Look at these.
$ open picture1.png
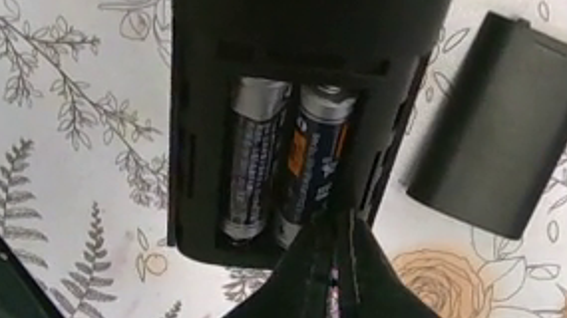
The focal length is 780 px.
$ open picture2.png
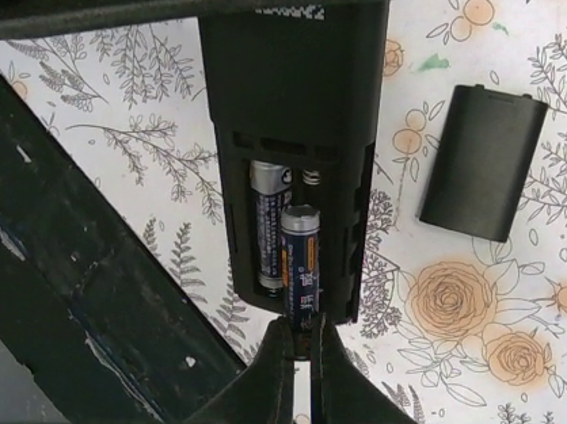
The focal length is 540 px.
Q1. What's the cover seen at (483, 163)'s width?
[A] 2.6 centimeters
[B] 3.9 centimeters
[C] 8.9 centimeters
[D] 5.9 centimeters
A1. B

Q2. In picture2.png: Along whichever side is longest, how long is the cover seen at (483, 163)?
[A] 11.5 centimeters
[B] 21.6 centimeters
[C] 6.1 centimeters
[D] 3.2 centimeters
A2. C

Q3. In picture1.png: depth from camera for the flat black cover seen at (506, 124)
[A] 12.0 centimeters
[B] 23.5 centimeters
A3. B

